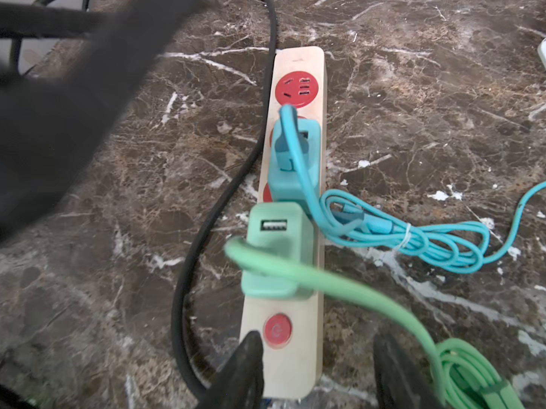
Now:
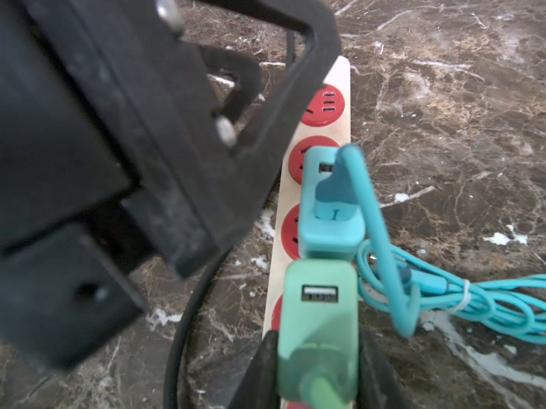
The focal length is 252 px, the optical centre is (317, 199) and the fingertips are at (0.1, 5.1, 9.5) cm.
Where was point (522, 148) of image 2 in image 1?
[465, 123]
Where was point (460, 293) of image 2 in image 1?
[402, 233]
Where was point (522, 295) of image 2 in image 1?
[452, 236]
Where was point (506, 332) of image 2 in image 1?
[437, 264]
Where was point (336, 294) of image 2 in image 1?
[286, 224]
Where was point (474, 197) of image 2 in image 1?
[422, 163]
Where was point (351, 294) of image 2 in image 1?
[296, 224]
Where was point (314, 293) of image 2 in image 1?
[271, 226]
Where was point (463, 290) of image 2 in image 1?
[405, 231]
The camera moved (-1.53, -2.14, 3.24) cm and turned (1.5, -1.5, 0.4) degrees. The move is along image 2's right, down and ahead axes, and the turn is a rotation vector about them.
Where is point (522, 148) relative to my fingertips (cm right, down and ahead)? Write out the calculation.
Same point in image 1: (465, 123)
Lens distortion: small
With the camera's turn undone = (465, 123) rotated by (-1.5, 1.5, -0.4) degrees = (472, 128)
Parallax in x = 472 - 522 = -50 px
Pixels from centre = 472 - 317 = 155 px
Depth = (focal length × move right - pixels from centre × move ahead) / parallax = (252 × (-1.53) - 155 × 3.24) / (-50) = (-385.56 - 502.2) / (-50) = -887.76 / (-50) = 17.8 cm
Right of the camera ≈ 14.5 cm
Down from the camera ≈ -3.4 cm
Offset = (right, down, depth) - fingertips = (14.5, -3.4, 17.8) - (0.1, 5.1, 9.5) = (14.4, -8.5, 8.3) cm
Would closing now pinch that exact spot? no
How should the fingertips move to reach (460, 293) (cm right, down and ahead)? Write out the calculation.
Same point in image 1: (402, 233)
Lens distortion: small
With the camera's turn undone = (402, 233) rotated by (-1.5, 1.5, -0.4) degrees = (410, 239)
Parallax in y = 239 - 293 = -54 px
Pixels from centre = 239 - 199 = 40 px
Depth = (focal length × move down - pixels from centre × move ahead) / parallax = (252 × (-2.14) - 40 × 3.24) / (-54) = (-539.28 - 129.6) / (-54) = -668.88 / (-54) = 12.4 cm
Right of the camera ≈ 7.0 cm
Down from the camera ≈ 4.3 cm
Offset = (right, down, depth) - fingertips = (7.0, 4.3, 12.4) - (0.1, 5.1, 9.5) = (6.9, -0.8, 2.9) cm
Would closing now pinch that exact spot? no
